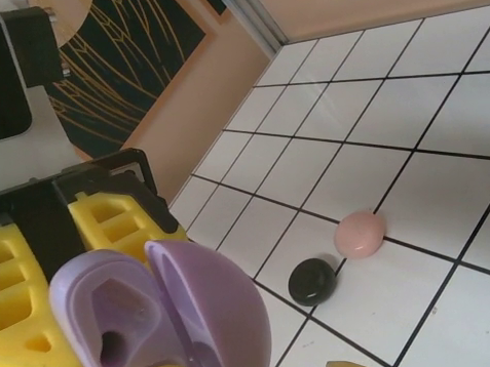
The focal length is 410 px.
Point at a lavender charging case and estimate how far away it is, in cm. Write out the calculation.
Location: (193, 313)
Edges: (54, 276), (268, 365)
Span in pixels = √((268 - 54)² + (365 - 276)²) = 232 px
True span ≈ 5.1 cm
Distance = focal length · true span / span in pixels = 410 · 5.1 / 232 = 9.0 cm
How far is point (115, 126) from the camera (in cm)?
70.6
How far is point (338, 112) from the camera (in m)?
0.532
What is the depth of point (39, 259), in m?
0.131
